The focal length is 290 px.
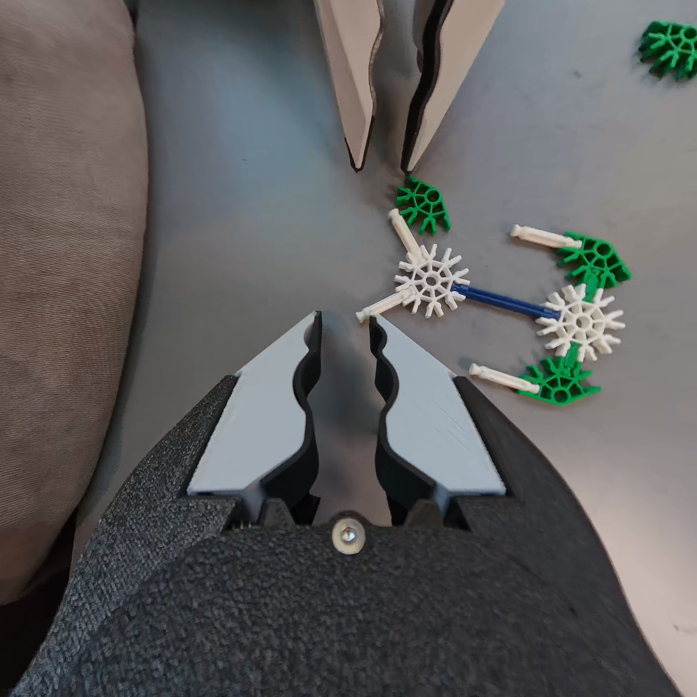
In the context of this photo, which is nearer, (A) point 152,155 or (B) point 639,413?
(B) point 639,413

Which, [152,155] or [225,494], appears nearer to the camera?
[225,494]

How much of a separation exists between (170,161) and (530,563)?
0.241 metres

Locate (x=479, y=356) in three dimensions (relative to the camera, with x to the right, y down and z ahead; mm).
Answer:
(68, 4, 153)

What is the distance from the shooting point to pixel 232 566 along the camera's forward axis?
0.048 meters

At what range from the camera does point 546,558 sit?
0.173 feet

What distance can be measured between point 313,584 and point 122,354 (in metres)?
0.170

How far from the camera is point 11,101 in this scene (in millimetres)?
117

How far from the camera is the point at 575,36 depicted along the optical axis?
0.522 ft

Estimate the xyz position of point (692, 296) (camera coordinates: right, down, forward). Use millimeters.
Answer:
(170, -26, 145)

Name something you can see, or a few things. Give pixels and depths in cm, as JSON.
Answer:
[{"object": "brown-grey fabric cushion", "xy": [56, 264], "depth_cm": 13.1}, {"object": "white rod", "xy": [381, 305], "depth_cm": 15.4}, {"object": "loose green connector", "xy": [671, 48], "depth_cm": 14.9}]

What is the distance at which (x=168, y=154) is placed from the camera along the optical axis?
0.581 ft

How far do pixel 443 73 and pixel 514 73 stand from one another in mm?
75

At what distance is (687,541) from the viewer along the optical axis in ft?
0.451

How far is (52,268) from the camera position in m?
0.130

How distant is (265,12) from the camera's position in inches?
6.97

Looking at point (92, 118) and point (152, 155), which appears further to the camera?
point (152, 155)

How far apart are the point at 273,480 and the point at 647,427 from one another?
0.592 ft
